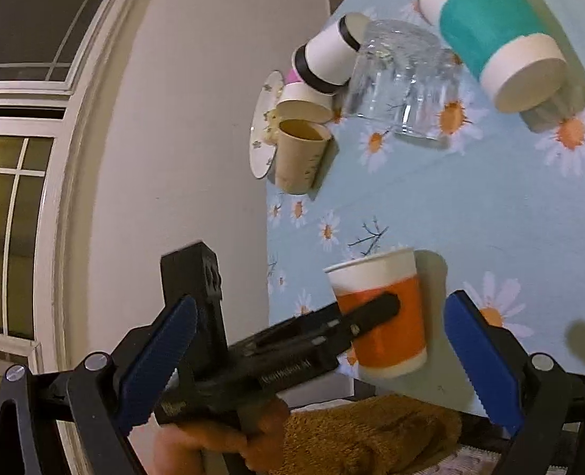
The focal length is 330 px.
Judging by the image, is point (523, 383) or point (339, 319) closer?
point (523, 383)

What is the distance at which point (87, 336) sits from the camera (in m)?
0.698

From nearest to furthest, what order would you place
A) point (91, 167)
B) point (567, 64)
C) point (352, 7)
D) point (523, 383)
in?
point (523, 383), point (567, 64), point (352, 7), point (91, 167)

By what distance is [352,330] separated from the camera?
19.2cm

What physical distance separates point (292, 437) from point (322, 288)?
239mm

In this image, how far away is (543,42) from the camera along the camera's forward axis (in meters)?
0.104

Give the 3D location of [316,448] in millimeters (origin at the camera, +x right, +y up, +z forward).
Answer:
(28, -312, 404)

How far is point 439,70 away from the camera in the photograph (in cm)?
22.4

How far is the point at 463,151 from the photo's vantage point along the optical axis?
0.692 ft

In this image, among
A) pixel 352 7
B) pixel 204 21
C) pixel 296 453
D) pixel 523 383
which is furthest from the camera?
pixel 204 21

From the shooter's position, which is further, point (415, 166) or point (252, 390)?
point (415, 166)

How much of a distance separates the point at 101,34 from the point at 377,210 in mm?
1075

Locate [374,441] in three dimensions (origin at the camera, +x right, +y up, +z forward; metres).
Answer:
(0.116, -0.315, 0.413)

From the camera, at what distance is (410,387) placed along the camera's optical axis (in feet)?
0.832

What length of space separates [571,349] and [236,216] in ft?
2.766

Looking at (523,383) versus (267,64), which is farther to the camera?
(267,64)

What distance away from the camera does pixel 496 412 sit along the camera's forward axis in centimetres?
6.5

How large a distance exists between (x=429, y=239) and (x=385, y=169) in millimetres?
92

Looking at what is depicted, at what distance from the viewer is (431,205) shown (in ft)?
0.802

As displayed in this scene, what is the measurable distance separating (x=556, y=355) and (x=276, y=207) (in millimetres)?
511

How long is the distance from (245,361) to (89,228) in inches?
30.11

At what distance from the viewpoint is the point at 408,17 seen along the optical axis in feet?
0.843

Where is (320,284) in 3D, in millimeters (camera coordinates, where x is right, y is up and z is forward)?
(36, -62, 425)
